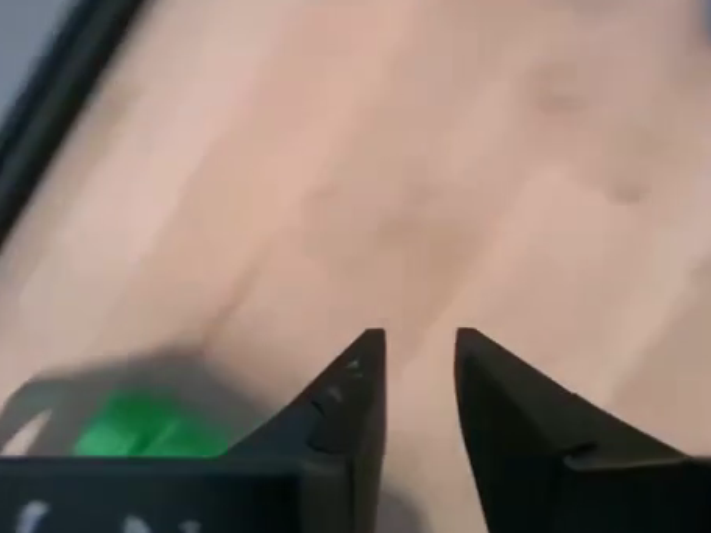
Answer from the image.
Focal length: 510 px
> Depth of the surface at (686, 399) from the viewer, in centimeters?
23.4 cm
> Who's farther from the camera here, the surface at (61, 144) or the surface at (373, 482)?
the surface at (61, 144)
> What's the camera's distance to the surface at (562, 251), in centimeters?
23.7 cm
